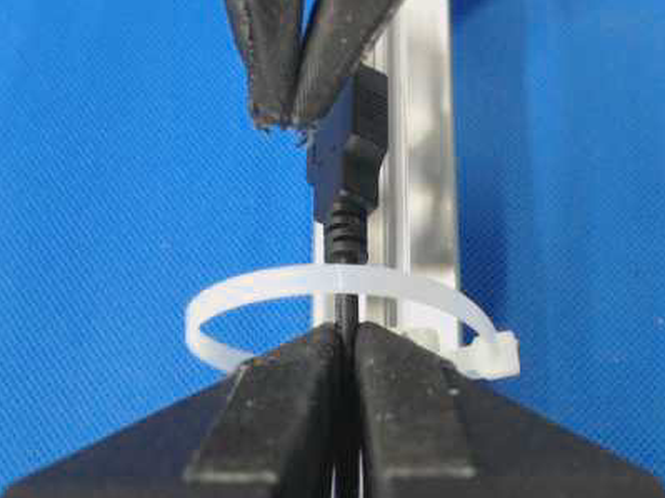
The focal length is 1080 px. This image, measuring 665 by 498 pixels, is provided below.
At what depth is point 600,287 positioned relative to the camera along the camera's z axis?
0.24 meters

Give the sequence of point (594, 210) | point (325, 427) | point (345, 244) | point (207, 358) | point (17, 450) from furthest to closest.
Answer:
point (594, 210)
point (17, 450)
point (207, 358)
point (345, 244)
point (325, 427)

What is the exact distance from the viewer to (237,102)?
267 millimetres

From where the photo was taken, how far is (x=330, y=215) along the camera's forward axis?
0.15m

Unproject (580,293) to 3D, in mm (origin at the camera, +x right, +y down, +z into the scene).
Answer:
(56, 10, 243)

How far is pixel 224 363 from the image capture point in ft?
0.60

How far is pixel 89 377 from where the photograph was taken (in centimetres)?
23.2

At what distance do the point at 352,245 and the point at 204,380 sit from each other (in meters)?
0.09

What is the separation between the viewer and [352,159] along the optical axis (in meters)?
0.15

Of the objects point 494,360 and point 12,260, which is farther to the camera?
point 12,260

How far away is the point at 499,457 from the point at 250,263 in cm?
15.1

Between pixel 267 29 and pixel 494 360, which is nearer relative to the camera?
pixel 267 29

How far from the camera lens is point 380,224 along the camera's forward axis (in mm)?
228

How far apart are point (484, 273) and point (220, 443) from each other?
148 millimetres

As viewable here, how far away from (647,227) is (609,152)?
22 mm

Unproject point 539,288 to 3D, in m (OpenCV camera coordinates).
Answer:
(0.047, 0.009, 0.244)

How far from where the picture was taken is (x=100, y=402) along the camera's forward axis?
0.23m

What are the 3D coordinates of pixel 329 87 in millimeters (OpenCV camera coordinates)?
(0, -21, 144)

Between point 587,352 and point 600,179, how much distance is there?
4.6 cm

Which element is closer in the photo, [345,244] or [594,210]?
[345,244]

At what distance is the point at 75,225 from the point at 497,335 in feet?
0.35

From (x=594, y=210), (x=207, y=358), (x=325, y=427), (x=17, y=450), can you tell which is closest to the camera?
(x=325, y=427)

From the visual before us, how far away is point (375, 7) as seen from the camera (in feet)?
0.45
